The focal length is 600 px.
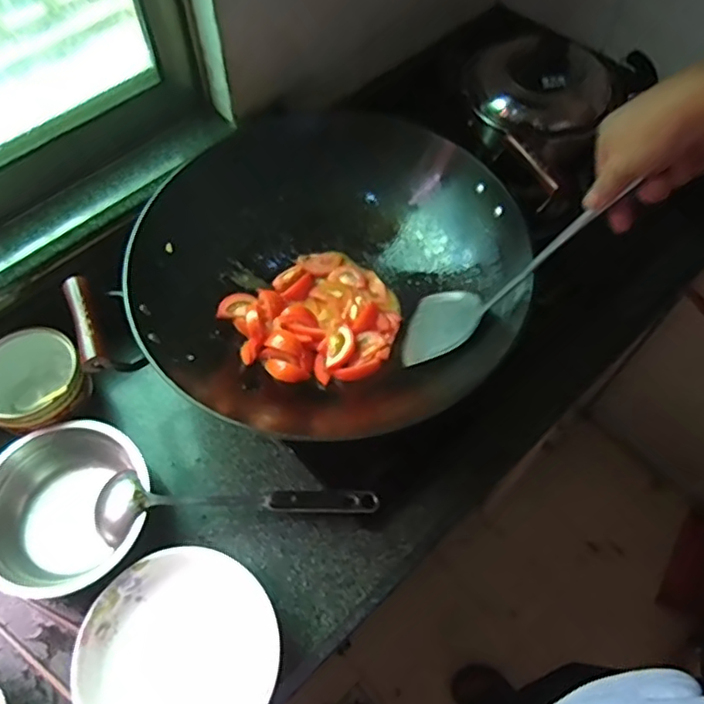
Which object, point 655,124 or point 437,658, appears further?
point 437,658

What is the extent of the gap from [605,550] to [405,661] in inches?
22.33

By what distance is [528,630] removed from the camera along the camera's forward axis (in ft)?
4.827

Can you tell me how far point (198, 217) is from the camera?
31.17 inches

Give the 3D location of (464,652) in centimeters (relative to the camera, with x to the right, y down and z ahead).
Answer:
(26.4, 70.7, 143.6)

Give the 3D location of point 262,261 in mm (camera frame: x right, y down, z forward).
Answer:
(-124, -125, 819)

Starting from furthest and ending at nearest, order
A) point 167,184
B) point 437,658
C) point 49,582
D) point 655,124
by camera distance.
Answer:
1. point 437,658
2. point 167,184
3. point 49,582
4. point 655,124

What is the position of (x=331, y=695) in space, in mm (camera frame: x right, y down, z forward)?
(-48, 769, 1355)

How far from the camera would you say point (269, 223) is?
833mm

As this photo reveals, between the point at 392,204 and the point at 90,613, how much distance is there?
61.4 cm

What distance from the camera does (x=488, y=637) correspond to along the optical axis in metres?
1.457

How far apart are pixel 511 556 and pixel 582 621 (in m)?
0.215

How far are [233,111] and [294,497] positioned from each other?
515 millimetres

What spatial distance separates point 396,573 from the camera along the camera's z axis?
0.683 meters

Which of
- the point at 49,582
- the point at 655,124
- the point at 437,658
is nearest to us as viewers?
the point at 655,124

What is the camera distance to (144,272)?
0.698 m

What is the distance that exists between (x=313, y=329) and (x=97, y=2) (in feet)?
2.599

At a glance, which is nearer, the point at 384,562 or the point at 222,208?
the point at 384,562

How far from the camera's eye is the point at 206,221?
0.798 meters

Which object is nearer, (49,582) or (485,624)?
(49,582)

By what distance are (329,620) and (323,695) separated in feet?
2.763

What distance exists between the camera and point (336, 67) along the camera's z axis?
0.887 metres

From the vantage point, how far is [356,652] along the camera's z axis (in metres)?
1.396
